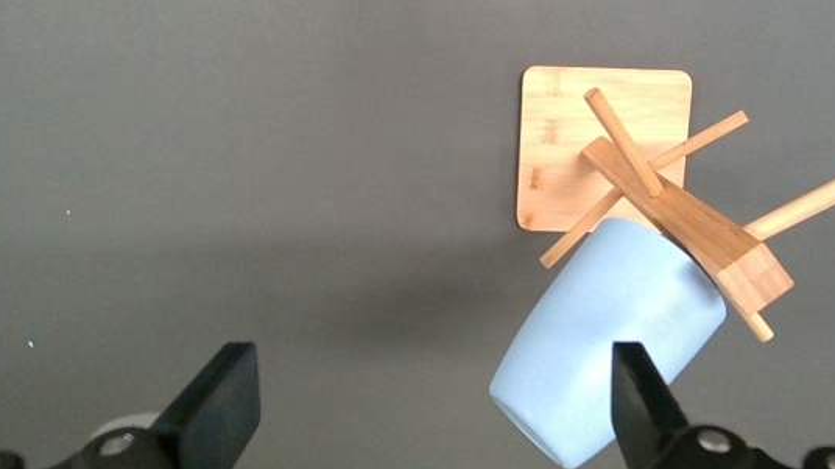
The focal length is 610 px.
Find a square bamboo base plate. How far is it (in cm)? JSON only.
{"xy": [560, 187], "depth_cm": 59.0}
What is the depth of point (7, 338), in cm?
62.8
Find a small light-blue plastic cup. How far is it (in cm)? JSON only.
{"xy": [630, 287], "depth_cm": 28.0}
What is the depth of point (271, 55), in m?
0.583
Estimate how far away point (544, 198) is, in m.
0.592
